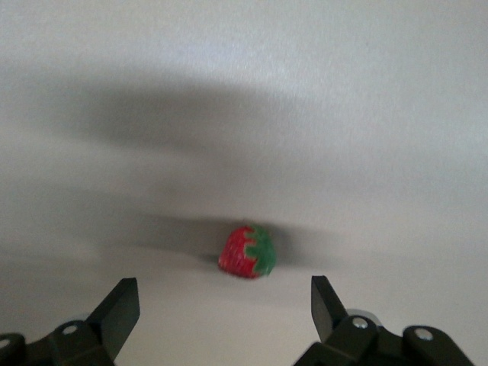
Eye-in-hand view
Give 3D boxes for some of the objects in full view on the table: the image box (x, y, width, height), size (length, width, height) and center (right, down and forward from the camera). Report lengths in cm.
- red toy strawberry: [218, 225, 58, 53]; [3.0, 2.5, 1.9]; [0.3, 3.7, 16.6] cm

